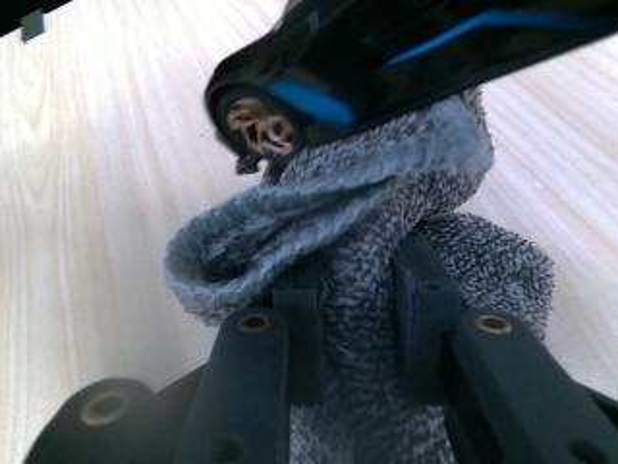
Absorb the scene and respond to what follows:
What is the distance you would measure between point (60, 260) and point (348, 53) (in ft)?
0.657

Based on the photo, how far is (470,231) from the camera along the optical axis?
0.106 metres

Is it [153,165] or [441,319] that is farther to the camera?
[153,165]

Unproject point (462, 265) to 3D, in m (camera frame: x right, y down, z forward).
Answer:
(0.036, 0.008, 0.099)

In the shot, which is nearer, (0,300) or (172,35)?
(0,300)

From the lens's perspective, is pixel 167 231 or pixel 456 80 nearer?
pixel 456 80

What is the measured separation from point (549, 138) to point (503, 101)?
2.9 centimetres

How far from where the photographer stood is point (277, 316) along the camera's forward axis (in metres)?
0.070

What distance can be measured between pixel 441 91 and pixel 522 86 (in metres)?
0.148

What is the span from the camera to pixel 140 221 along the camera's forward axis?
0.215m

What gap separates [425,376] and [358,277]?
0.071 feet

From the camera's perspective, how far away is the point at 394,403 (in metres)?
0.081

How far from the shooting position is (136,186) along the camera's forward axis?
230 millimetres

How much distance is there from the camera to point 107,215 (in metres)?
0.224

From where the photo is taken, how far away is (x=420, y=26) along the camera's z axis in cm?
6.9

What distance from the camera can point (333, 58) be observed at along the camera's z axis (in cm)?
7.8

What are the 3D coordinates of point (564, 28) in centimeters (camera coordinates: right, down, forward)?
(3.6, -2.8, 5.8)
